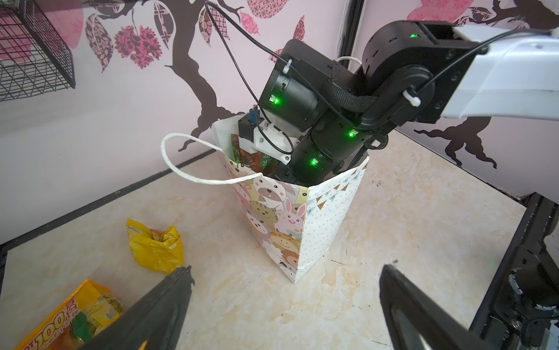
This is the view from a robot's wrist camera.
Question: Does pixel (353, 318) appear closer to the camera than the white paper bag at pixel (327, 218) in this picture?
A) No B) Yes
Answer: A

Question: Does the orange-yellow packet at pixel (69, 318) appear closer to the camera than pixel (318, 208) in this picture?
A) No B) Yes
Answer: A

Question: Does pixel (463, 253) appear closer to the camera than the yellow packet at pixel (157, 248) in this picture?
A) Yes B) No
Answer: B

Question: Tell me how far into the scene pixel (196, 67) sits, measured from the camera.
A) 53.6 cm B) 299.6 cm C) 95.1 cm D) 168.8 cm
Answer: A

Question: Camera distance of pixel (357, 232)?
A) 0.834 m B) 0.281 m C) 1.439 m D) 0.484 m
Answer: D

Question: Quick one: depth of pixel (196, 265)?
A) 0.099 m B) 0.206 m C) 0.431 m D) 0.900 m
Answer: C

